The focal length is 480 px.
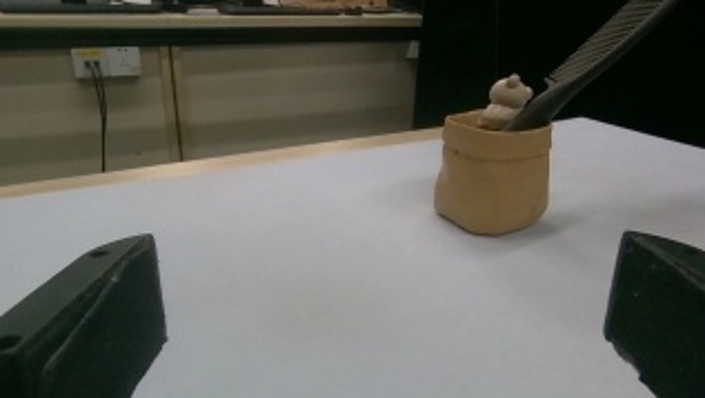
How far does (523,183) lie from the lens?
34.0 cm

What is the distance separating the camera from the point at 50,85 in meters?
1.254

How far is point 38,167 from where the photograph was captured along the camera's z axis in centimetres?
130.9

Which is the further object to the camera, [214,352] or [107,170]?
[107,170]

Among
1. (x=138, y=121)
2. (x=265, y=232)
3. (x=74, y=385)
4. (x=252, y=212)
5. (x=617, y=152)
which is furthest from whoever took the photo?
(x=138, y=121)

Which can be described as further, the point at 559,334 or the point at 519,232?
the point at 519,232

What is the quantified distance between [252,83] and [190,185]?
1180 mm

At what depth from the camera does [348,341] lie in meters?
0.240

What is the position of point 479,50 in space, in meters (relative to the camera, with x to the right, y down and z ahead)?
(0.384, -0.452, 1.504)

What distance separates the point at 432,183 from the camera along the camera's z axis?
44.5cm

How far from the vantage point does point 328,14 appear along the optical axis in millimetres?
1562

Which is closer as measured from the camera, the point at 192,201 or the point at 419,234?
the point at 419,234

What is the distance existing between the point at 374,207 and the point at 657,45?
97.7 centimetres

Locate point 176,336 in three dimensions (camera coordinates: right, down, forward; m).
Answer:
(-0.088, 0.069, 0.236)

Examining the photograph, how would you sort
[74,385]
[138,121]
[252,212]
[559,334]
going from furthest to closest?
1. [138,121]
2. [252,212]
3. [559,334]
4. [74,385]

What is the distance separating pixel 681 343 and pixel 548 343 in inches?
7.19

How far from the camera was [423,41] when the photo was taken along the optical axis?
1.447 metres

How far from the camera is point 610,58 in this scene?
0.322 m

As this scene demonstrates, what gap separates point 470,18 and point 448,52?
0.110 meters

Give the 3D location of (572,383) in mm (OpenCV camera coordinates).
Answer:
(101, 85, 220)

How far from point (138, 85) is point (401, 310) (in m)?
1.325

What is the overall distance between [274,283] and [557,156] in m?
0.377

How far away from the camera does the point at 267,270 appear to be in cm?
29.7
